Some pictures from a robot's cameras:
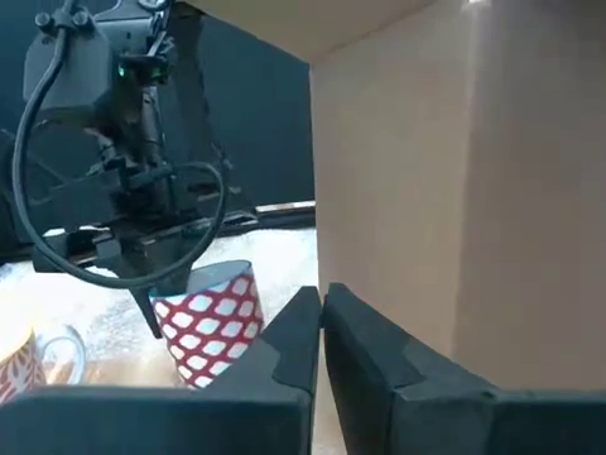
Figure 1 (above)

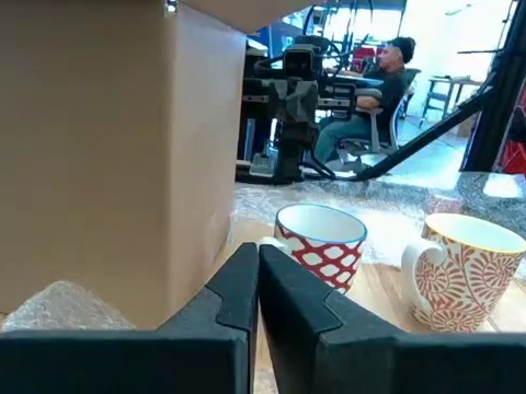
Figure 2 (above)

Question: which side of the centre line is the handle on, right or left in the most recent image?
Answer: right

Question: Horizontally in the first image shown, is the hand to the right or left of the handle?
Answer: right

